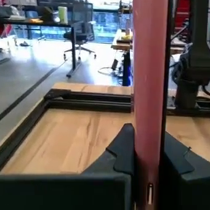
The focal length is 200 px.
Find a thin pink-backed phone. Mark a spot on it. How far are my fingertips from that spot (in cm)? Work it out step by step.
Where the fingertips would meet: at (143, 135), depth ≈ 11.0 cm
Thin pink-backed phone: at (149, 81), depth ≈ 6.6 cm
Ahead = object depth - fingertip depth = 6.6 - 11.0 = -4.4 cm
Right of the fingertips ≈ -0.2 cm
Down from the fingertips ≈ -2.6 cm
Distance = √(ahead² + right² + down²) = √((-4.4)² + (-0.2)² + (-2.6)²) = 5.1 cm
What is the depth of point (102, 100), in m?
0.56
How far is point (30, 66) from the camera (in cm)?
338.1
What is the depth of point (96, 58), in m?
3.98
